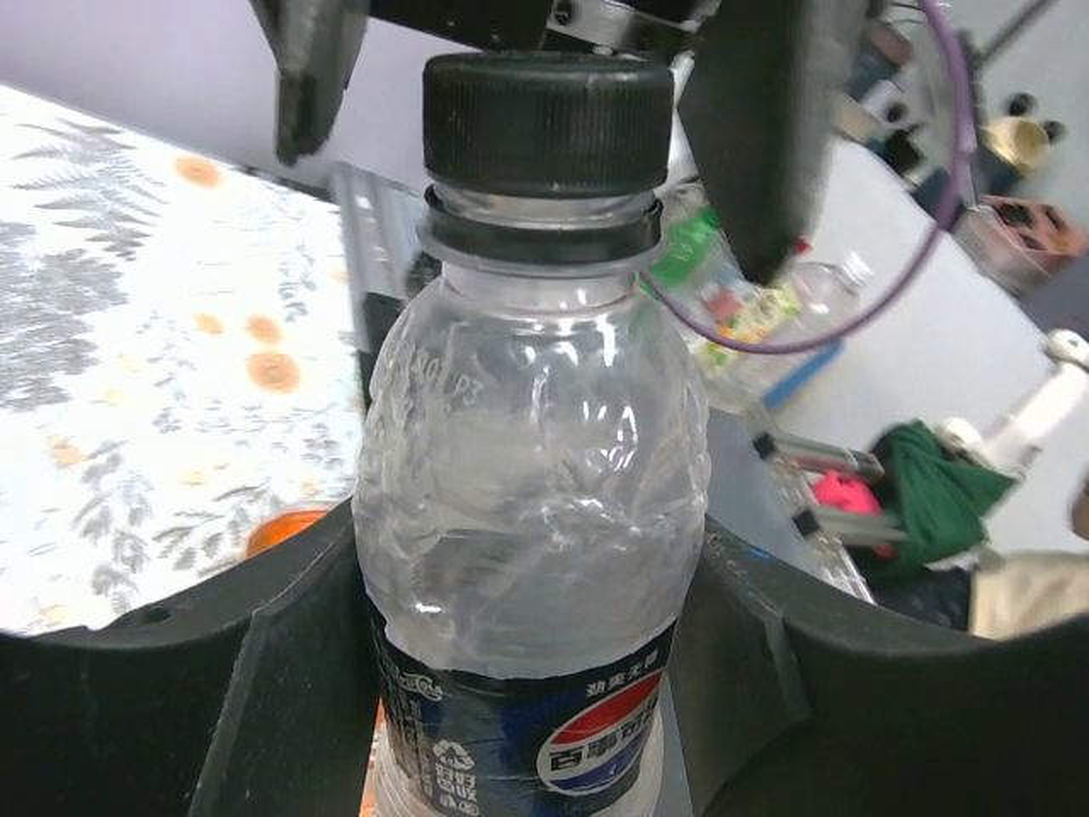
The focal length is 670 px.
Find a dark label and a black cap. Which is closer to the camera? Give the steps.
Dark label: at (547, 748), depth: about 9.5 cm
Black cap: at (538, 123), depth: about 6.8 cm
Comparison: 6.8 < 9.5
Closer: black cap
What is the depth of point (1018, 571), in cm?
91.2
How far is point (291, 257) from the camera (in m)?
0.553
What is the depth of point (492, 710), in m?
0.091
